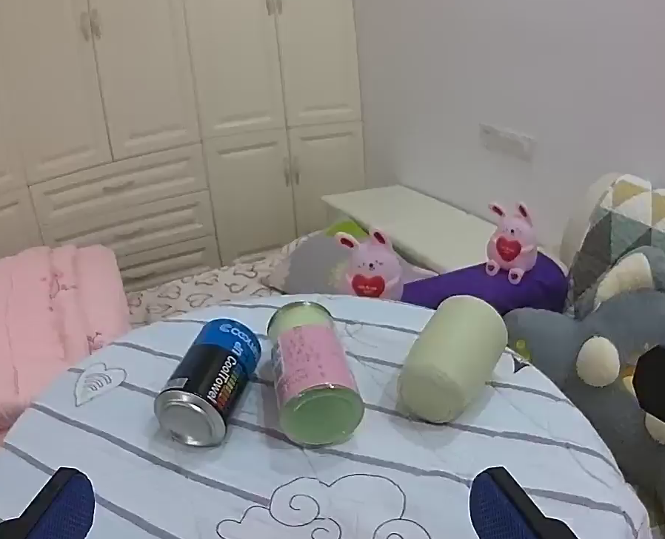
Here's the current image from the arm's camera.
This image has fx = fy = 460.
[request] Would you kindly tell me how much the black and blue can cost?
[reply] Sorry, the photo can't show its price.
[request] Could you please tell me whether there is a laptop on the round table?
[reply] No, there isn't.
[request] quick check: the spot at pixel (435, 265) or the green-and-pink jar seen at (313, 375) closer to cam?
[reply] green-and-pink jar seen at (313, 375)
[request] Depth estimate for the spot at pixel (235, 268), please. [feet] Just the number.
[reply] 5.4
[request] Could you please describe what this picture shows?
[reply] Three cylindrical containers lie on a striped cloth over a round table, with pink bunny figures, plush items, pink bedding and cream cabinets behind it, and two dark gripper tips at the bottom edge.
[request] How far is the pale green cup seen at (450, 358) from me, looking through this camera, in feet? Just the number.
[reply] 1.2
[request] Which is more close to camera, the spot at pixel (332, 111) or the spot at pixel (329, 530)?
[reply] spot at pixel (329, 530)
